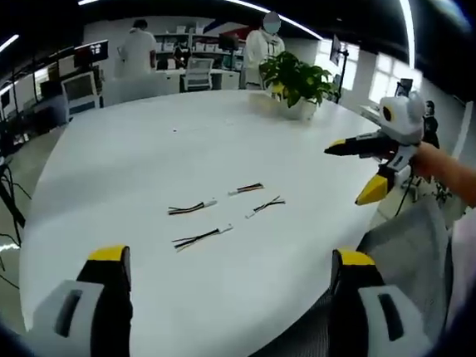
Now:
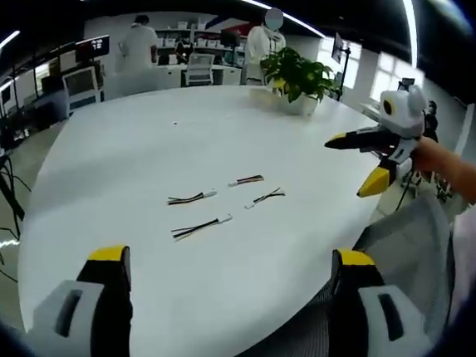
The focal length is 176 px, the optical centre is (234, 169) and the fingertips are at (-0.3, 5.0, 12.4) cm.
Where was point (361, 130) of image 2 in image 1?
[361, 136]
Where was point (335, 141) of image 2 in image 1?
[334, 147]
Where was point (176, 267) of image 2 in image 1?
[178, 276]
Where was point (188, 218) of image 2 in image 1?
[188, 228]
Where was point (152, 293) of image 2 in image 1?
[154, 300]
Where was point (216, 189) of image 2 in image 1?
[216, 198]
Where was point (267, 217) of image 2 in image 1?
[268, 226]
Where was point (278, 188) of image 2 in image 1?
[278, 196]
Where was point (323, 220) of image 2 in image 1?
[323, 227]
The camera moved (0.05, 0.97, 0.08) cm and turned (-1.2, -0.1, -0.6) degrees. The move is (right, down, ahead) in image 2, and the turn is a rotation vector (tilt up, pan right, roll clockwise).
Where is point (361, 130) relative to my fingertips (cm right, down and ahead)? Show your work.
Same point in image 1: (361, 136)
Lens distortion: too large to triangulate
Depth by eye ≈ 22.9 cm
Right of the camera ≈ 21.0 cm
Down from the camera ≈ -6.3 cm
Offset = (right, down, depth) − fingertips = (21.0, -6.3, 22.9) − (-0.3, 5.0, 12.4) = (21.3, -11.3, 10.5) cm
Would the fingertips close on that exact spot? no
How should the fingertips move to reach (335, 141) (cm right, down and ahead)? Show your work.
Same point in image 1: (334, 147)
Lens distortion: too large to triangulate
Depth by eye ≈ 23.1 cm
Right of the camera ≈ 15.1 cm
Down from the camera ≈ -4.1 cm
Offset = (right, down, depth) − fingertips = (15.1, -4.1, 23.1) − (-0.3, 5.0, 12.4) = (15.4, -9.1, 10.7) cm
Would the fingertips close on that exact spot? no
